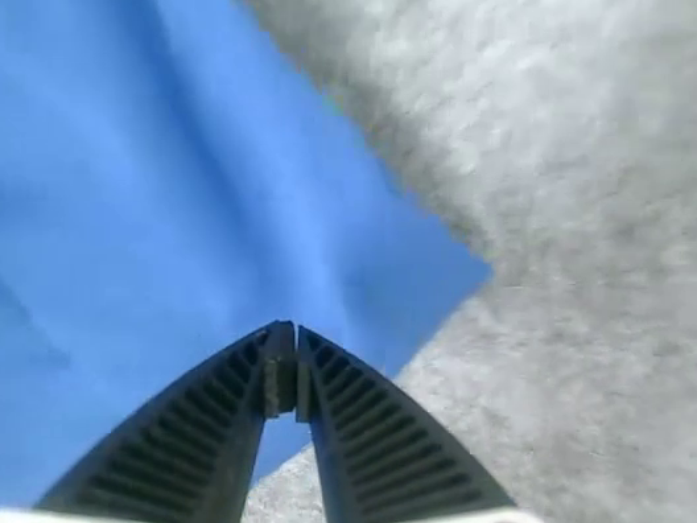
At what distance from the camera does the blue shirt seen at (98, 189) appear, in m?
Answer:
0.150 m
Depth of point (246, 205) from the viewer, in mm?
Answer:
156 mm
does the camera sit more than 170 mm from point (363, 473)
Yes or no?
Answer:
no
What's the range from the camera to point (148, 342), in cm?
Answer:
17.1 cm
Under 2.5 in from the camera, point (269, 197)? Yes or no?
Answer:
no
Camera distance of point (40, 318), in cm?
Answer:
16.7 cm
